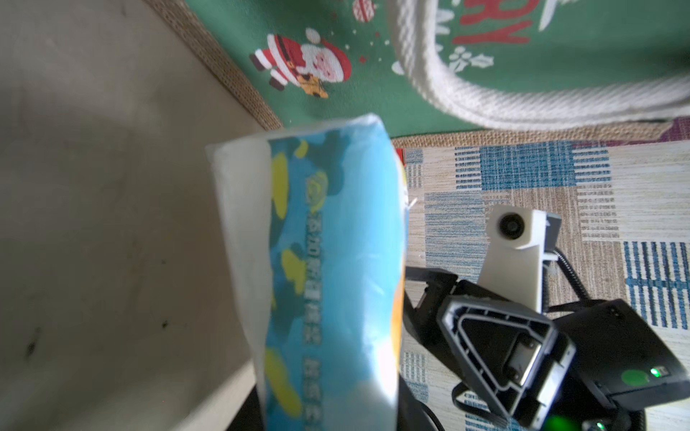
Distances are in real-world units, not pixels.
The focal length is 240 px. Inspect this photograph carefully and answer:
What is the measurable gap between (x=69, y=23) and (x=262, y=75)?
8.3cm

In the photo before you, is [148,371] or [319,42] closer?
[148,371]

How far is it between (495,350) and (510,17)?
177mm

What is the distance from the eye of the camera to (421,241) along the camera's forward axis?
0.647 metres

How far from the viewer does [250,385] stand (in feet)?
0.496

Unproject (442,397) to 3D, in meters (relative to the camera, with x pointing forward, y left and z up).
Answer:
(0.592, -0.269, -0.433)

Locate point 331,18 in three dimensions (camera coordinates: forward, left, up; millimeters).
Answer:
(106, 1, 79)

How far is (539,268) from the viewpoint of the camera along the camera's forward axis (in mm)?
180

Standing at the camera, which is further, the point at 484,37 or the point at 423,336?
the point at 423,336

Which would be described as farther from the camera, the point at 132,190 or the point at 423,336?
the point at 423,336

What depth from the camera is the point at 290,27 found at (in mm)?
114

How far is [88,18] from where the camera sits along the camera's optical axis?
0.261ft

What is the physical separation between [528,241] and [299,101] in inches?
7.63

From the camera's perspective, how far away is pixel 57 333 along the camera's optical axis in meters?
0.073

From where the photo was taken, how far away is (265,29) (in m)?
0.117

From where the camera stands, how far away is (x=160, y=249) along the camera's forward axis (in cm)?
10.0

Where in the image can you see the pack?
[328, 261]
